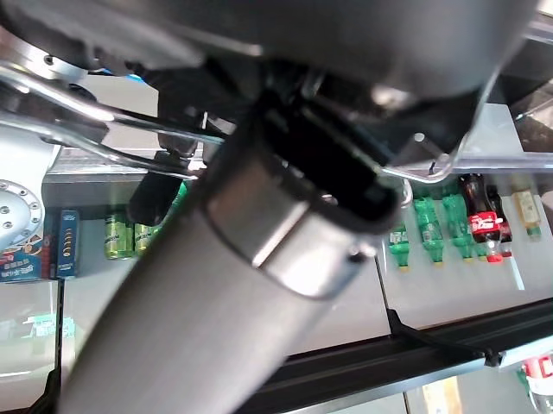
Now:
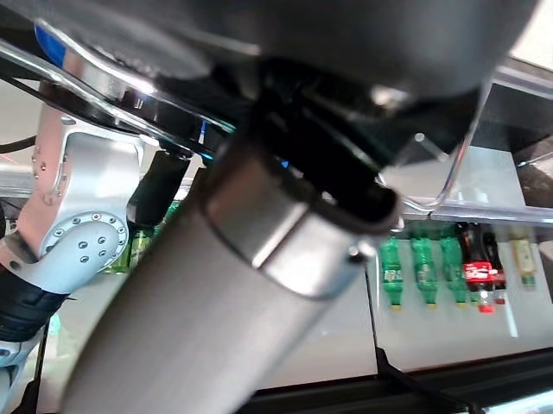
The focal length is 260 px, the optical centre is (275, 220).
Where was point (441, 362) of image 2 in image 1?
[452, 318]
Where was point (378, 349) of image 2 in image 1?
[389, 311]
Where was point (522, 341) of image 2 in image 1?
[529, 293]
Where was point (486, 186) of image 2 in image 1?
[484, 143]
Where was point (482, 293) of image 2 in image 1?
[490, 243]
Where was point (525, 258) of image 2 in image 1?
[529, 209]
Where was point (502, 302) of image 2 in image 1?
[508, 254]
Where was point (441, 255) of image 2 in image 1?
[445, 213]
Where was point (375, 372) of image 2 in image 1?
[388, 332]
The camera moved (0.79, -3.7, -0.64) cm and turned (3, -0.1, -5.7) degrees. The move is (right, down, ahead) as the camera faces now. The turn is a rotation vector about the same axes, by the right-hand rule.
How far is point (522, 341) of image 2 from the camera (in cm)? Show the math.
Same point in image 1: (529, 293)
Lens distortion: too large to triangulate
Depth by eye ~ 88.6 cm
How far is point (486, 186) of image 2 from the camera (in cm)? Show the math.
Same point in image 1: (484, 143)
Lens distortion: small
Without the rotation = (484, 143) rotated by (-3, 0.1, 5.7) degrees = (488, 178)
Disparity in y = 178 - 186 = -8 px, too small to triangulate
Depth by eye ~ 105.9 cm
